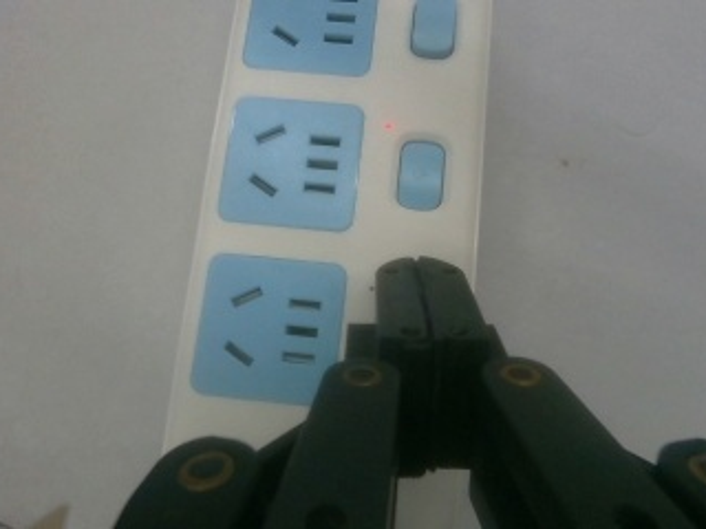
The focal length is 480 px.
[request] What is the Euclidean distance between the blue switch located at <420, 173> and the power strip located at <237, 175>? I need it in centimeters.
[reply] 4.6 centimeters.
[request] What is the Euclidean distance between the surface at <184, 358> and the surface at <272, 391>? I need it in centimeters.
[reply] 2.3 centimeters.
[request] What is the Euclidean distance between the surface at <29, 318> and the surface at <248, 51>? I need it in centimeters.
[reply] 10.4 centimeters.
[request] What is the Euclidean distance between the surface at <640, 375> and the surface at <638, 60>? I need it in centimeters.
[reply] 10.4 centimeters.
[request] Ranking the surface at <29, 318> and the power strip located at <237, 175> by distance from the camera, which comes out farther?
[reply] The surface at <29, 318>.
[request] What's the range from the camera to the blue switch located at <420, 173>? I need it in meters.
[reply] 0.121 meters.
